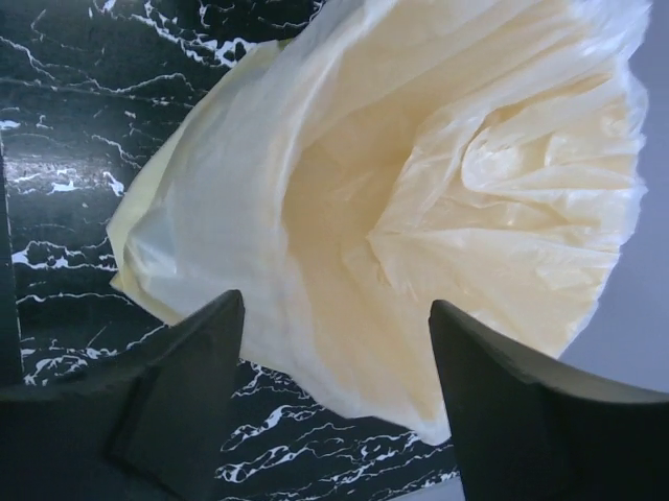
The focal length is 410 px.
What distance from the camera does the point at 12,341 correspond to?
0.348 m

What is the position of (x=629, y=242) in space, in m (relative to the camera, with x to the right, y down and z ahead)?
(0.406, -0.017, 0.564)

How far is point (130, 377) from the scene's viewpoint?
7.5 cm

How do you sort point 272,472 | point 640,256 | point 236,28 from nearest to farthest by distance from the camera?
point 236,28 < point 272,472 < point 640,256

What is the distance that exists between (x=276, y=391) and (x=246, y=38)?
1.215 ft

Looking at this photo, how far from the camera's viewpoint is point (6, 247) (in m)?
0.331

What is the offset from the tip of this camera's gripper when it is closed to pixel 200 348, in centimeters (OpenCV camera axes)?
(-3.4, 0.5, -4.4)

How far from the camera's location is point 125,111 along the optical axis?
34.4 centimetres

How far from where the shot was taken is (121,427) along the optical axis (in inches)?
2.70

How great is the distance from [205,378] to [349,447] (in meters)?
0.486

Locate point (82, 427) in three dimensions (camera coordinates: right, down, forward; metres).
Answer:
(-0.037, 0.025, 0.058)

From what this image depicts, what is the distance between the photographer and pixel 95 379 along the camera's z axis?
0.249ft

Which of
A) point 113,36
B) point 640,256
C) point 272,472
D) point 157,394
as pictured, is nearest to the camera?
point 157,394

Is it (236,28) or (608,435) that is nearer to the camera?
(608,435)

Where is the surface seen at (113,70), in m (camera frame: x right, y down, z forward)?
(-0.186, -0.152, 0.333)

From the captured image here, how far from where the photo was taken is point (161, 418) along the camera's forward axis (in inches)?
3.26

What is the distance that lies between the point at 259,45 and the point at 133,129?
13.6 centimetres

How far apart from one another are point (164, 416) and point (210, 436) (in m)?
0.034

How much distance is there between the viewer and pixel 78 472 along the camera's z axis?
0.200 feet

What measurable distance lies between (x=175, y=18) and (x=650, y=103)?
1.921 feet

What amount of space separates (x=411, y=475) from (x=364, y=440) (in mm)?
120

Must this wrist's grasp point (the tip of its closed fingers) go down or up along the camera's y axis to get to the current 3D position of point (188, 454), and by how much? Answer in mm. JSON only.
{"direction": "down", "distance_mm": 29}

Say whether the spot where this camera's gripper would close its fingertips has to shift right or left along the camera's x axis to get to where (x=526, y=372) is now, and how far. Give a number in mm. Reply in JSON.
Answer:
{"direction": "right", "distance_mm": 39}

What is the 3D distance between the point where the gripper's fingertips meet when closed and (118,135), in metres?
0.296

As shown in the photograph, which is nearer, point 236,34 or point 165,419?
point 165,419

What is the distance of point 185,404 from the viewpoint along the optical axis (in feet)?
0.313

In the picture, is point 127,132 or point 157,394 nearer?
point 157,394
